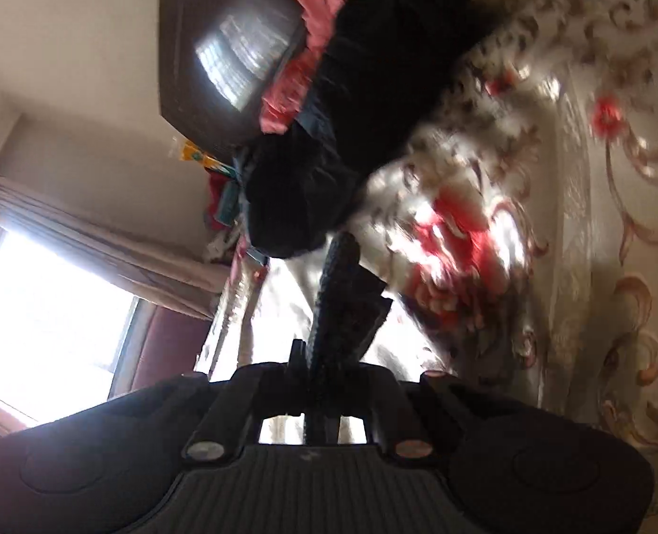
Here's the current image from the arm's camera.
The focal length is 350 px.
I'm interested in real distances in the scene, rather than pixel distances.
Going straight from point (377,145) to point (555,177) covers 0.179 metres.
Along the optical axis, point (487,72) is offset behind point (282,457) by 0.155 metres.
Along the camera's viewing axis, point (555,177) is 0.146 metres out.
Of point (377,145) and point (196,240), the more distant from the viewpoint is point (196,240).
In terms of distance to the camera, between point (206,249) and point (57,460) the larger belongs to point (206,249).
